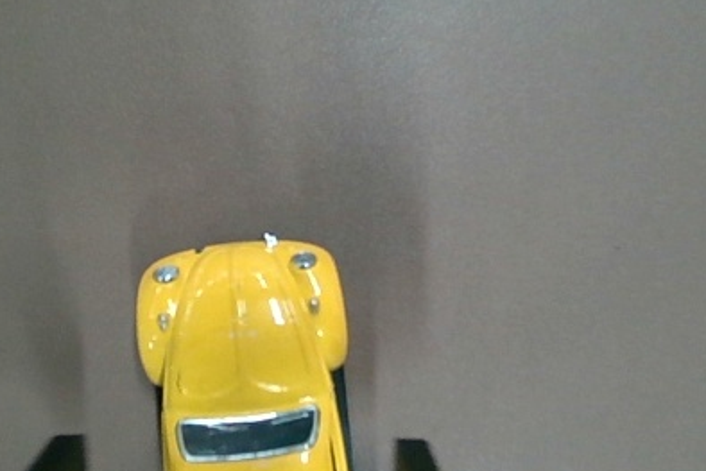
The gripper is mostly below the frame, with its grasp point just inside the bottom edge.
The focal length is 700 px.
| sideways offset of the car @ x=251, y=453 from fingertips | right 0.3 centimeters |
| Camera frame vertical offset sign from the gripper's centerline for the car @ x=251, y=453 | up |
